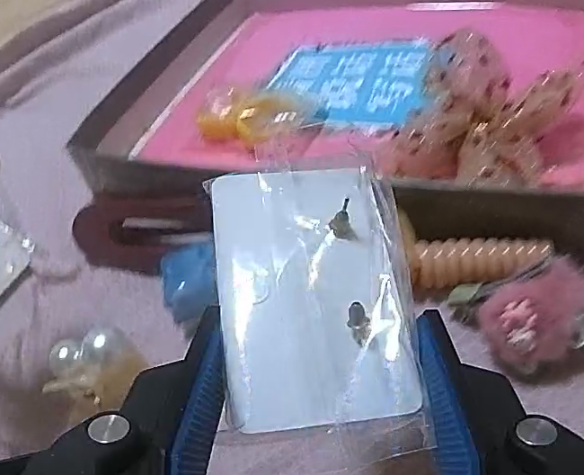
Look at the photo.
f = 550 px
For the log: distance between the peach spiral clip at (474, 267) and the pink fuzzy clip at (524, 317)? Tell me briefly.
About 39 mm, straight-line.
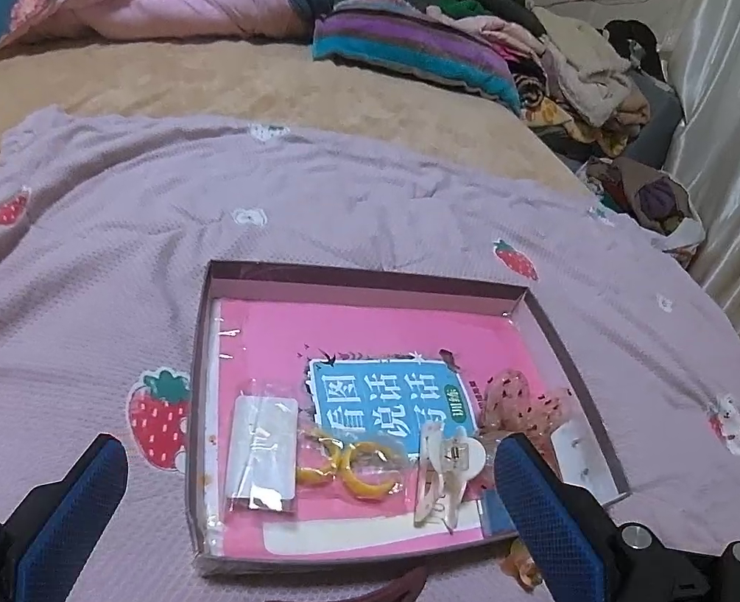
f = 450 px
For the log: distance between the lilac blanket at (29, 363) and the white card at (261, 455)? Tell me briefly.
About 177 mm, straight-line.
